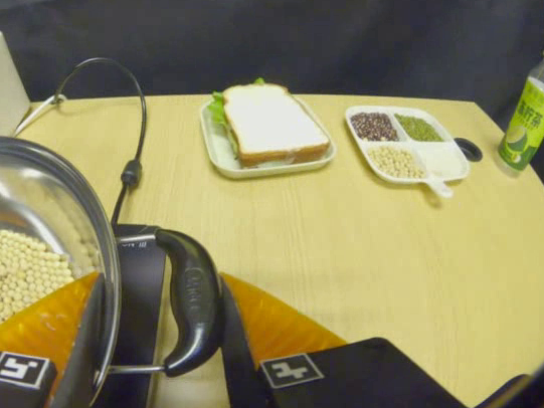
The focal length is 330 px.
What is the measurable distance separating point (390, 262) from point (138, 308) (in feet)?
0.74

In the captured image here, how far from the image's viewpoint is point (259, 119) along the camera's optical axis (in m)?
0.36

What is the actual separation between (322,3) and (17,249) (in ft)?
1.97

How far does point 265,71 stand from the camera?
56.2 cm

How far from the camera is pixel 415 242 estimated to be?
31.3 cm

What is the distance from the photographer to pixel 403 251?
0.30 metres

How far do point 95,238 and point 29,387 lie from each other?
0.10 metres

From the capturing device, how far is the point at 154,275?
21.4 centimetres

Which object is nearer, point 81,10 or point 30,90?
point 81,10

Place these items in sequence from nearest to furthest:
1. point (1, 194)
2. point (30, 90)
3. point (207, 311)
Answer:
1. point (207, 311)
2. point (1, 194)
3. point (30, 90)

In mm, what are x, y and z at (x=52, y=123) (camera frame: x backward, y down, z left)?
(-371, -128, 309)

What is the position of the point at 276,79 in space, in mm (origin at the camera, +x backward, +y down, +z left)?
(-579, -262, -19)

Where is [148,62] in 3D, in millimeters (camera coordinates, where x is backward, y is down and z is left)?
(-494, -286, 208)

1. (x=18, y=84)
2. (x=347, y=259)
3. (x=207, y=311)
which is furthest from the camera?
(x=18, y=84)

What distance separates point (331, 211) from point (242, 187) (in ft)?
0.32

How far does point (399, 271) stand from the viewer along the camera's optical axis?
0.29m

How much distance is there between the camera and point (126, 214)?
0.29 meters

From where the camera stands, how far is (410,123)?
0.43m

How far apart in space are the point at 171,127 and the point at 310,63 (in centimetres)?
32.9

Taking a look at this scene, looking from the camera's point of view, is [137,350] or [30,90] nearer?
[137,350]

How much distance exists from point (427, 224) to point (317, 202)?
13.3 cm

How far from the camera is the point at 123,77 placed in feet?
1.63

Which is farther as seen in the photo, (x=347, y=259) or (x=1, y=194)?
(x=347, y=259)
